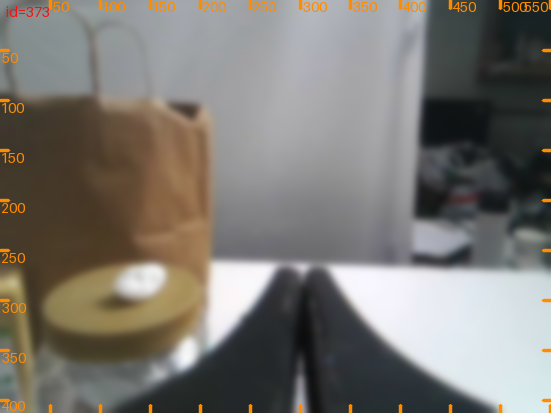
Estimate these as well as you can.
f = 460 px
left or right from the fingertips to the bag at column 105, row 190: left
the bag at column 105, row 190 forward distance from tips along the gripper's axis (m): 0.300
